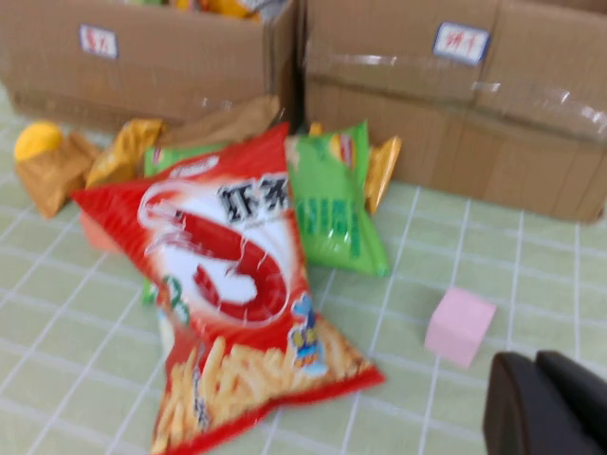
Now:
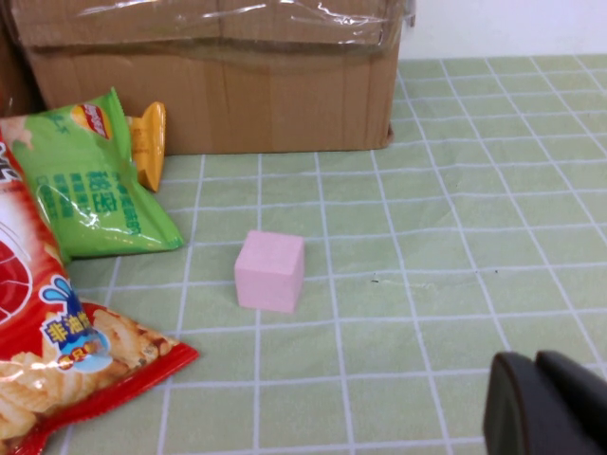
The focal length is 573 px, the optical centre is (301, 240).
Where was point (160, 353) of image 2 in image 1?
[358, 370]
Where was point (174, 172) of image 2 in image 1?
[390, 198]
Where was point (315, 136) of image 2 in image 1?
[527, 199]
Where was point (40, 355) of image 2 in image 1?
[284, 353]
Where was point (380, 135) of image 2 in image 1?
[591, 213]
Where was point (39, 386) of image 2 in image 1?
[278, 375]
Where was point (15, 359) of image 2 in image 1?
[269, 351]
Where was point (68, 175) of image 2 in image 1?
[319, 200]
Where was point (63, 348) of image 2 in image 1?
[299, 352]
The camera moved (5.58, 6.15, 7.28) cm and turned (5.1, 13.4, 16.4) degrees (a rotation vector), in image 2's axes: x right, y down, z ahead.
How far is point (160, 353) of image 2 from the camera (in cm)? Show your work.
Match in image 1: (358, 370)
Lens distortion: small
Corrected for the turn = (358, 370) rotated by (-5.1, -13.4, -16.4) degrees = (268, 421)
Disparity in x = 268 - 160 = 108 px
Pixels from centre = 268 - 301 = -33 px
Depth = (focal length * move right - pixels from centre * move ahead) / disparity = (573 * 5.58 - (-33) * 7.28) / 108 = (3197.34 - (-240.24)) / 108 = 3437.58 / 108 = 31.8 cm
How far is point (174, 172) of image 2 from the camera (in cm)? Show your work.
Match in image 1: (390, 198)
Lens distortion: small
Corrected for the turn = (390, 198) rotated by (-5.1, -13.4, -16.4) degrees = (249, 245)
Disparity in x = 249 - 174 = 75 px
Pixels from centre = 249 - 301 = -52 px
Depth = (focal length * move right - pixels from centre * move ahead) / disparity = (573 * 5.58 - (-52) * 7.28) / 75 = (3197.34 - (-378.56)) / 75 = 3575.9 / 75 = 47.7 cm
